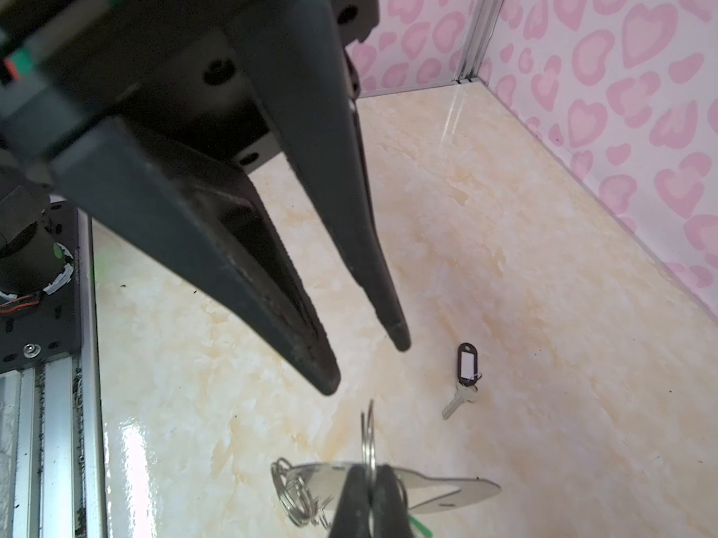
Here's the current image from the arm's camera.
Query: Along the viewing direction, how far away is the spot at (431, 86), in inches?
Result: 31.4 inches.
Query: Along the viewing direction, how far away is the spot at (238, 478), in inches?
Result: 12.4 inches.
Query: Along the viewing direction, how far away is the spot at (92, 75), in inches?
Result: 2.8 inches.
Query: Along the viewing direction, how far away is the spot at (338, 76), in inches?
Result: 2.9 inches.
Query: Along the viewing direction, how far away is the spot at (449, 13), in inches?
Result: 27.9 inches.
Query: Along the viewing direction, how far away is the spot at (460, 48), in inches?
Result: 30.4 inches.
